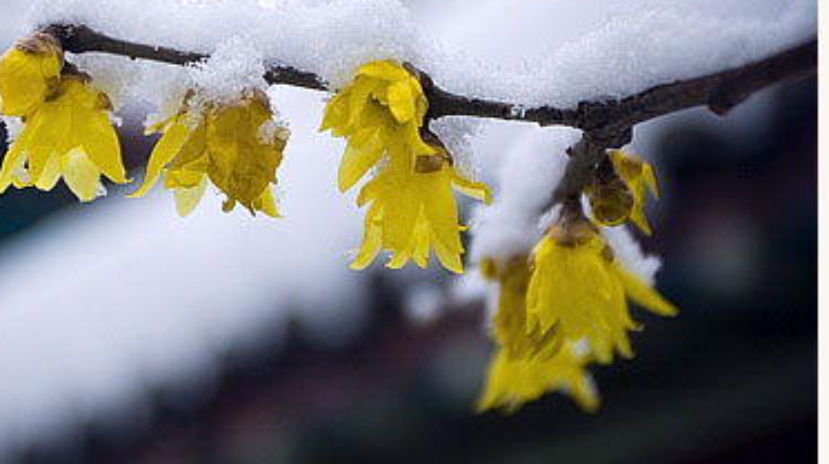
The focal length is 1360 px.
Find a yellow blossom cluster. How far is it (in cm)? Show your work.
Location: (398, 169)
Opposite edges: (363, 65), (454, 271)
Size in the image = √((454 − 363)² + (271 − 65)²) = 225 px
Physical size ≈ 4.4 cm
Distance = focal length × physical size ÷ size in the image = 1360 × 4.4 ÷ 225 = 26.6 cm
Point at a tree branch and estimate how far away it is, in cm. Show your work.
Location: (574, 118)
Opposite edges: (54, 32), (807, 72)
Size in the image = √((807 − 54)² + (72 − 32)²) = 754 px
Physical size ≈ 14.9 cm
Distance = focal length × physical size ÷ size in the image = 1360 × 14.9 ÷ 754 = 26.9 cm
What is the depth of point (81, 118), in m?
0.270
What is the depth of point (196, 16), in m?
0.270
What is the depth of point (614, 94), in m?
0.270
